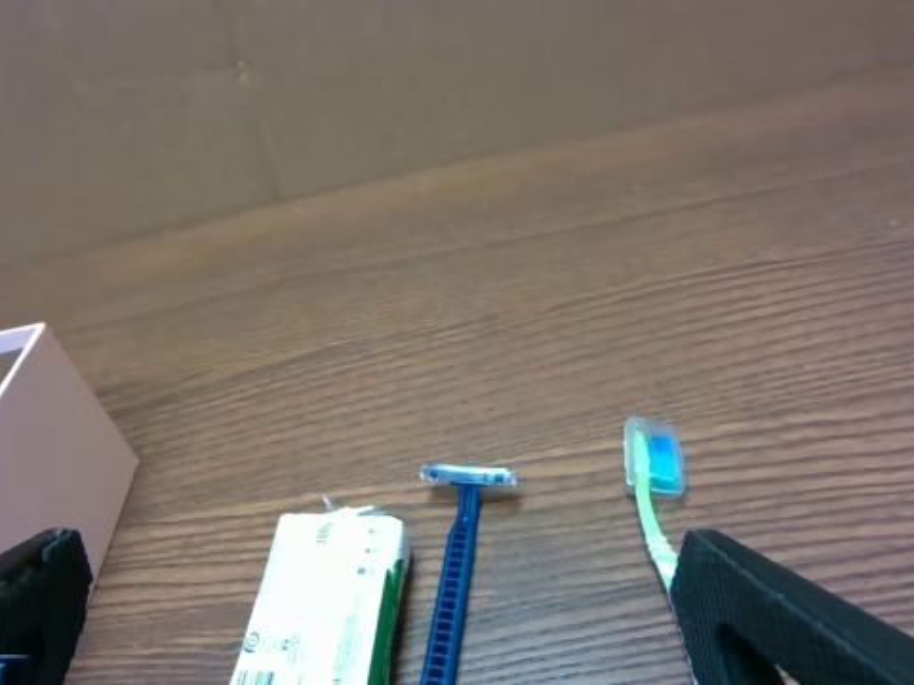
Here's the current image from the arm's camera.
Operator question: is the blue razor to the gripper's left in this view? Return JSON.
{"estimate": false}

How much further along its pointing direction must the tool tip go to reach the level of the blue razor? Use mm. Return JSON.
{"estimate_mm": 161}

